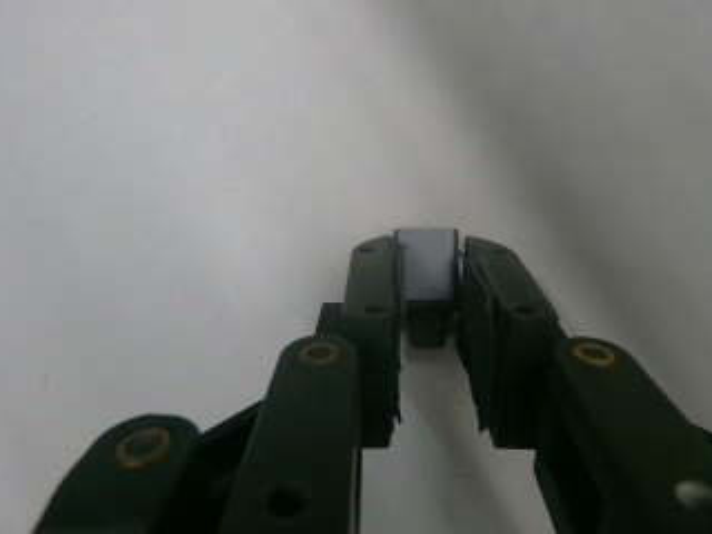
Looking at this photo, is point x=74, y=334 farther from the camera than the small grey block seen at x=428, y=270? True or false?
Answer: True.
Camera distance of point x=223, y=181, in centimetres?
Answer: Approximately 12.3cm.
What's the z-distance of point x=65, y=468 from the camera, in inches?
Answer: Approximately 4.6in.
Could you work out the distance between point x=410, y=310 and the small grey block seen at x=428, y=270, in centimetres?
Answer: Approximately 0.9cm.
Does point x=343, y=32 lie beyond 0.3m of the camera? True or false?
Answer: False.
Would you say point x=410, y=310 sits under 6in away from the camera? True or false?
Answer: True.
